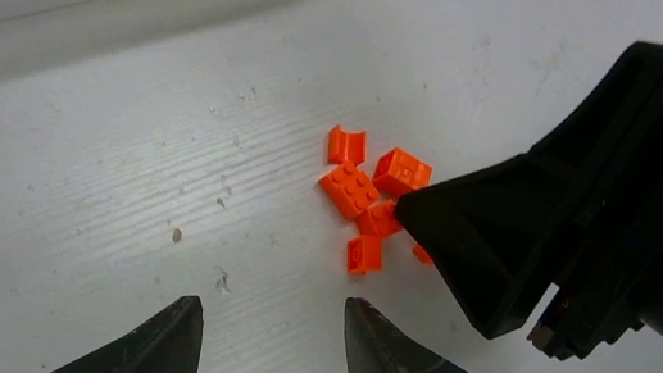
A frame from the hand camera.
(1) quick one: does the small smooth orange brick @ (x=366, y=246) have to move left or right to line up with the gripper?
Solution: left
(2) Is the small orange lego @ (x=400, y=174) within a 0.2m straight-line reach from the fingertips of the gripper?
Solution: yes
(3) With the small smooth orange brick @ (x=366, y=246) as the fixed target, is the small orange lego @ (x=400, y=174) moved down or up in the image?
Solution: down
